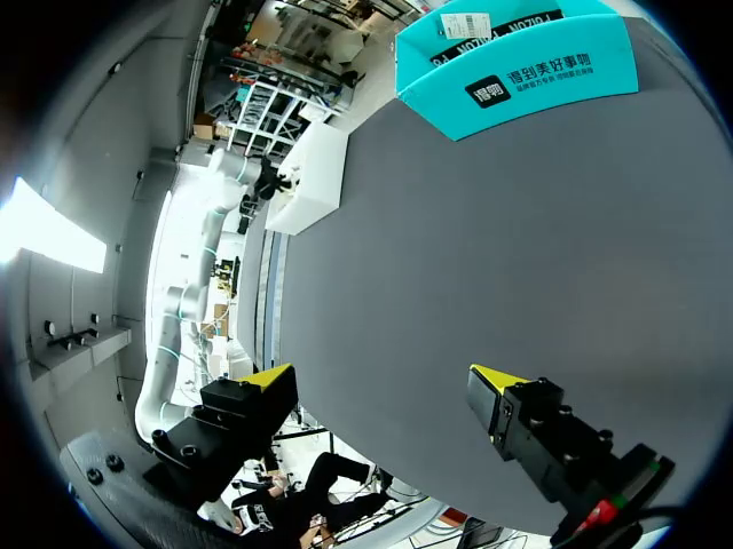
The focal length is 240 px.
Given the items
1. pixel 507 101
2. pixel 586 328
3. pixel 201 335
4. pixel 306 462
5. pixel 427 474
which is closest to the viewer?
pixel 586 328

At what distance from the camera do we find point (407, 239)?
18.32 inches

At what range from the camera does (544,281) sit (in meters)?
0.262

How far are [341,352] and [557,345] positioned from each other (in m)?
0.498

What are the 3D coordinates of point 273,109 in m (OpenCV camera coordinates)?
(-1.980, -3.119, 3.181)

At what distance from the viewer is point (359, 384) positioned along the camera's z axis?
1.738 ft

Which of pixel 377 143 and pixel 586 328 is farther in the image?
pixel 377 143

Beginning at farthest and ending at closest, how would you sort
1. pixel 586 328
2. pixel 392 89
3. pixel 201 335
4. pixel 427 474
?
1. pixel 392 89
2. pixel 201 335
3. pixel 427 474
4. pixel 586 328

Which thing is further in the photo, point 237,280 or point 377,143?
point 237,280

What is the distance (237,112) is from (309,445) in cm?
495.0

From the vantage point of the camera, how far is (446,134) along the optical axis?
37.3 centimetres

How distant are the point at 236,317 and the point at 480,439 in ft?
15.131

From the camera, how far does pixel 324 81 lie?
2519mm

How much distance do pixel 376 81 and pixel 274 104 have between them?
6.910ft

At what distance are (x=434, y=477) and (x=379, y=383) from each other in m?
0.234

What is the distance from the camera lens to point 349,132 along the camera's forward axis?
8.230 feet

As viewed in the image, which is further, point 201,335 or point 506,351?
point 201,335

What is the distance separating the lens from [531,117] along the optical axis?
0.269m

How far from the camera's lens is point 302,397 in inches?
30.52

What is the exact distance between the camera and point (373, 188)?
1.891 feet

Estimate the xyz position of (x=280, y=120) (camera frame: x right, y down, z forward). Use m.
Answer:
(-1.770, -2.777, 3.184)

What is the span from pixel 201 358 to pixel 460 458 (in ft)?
6.449

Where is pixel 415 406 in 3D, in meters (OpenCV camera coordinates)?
(0.059, 0.230, 0.397)
